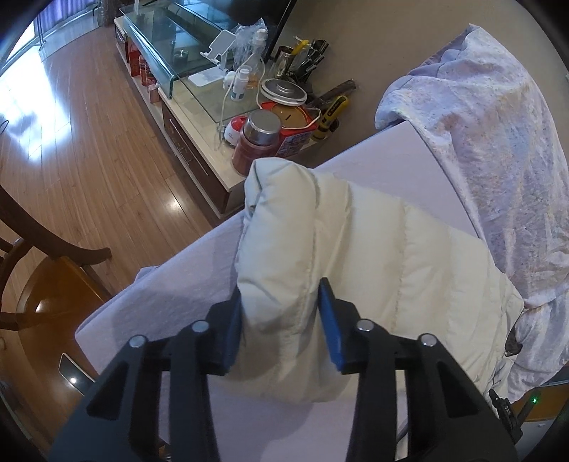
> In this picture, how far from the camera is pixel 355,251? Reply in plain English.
The z-distance from the camera to pixel 355,251 is 134 mm.
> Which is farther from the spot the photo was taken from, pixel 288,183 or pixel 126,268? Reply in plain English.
Of pixel 288,183 and pixel 126,268, the one with the larger depth is pixel 126,268.
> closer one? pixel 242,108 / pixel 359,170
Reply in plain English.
For pixel 242,108 versus pixel 359,170, closer to the camera is pixel 359,170.
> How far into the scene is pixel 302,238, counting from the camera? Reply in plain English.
Pixel 302,238 is at a depth of 110 mm.
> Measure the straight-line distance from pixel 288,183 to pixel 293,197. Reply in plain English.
Going straight from pixel 288,183 to pixel 293,197 covers 9 mm.
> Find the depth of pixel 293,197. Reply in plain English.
The depth of pixel 293,197 is 114 mm.
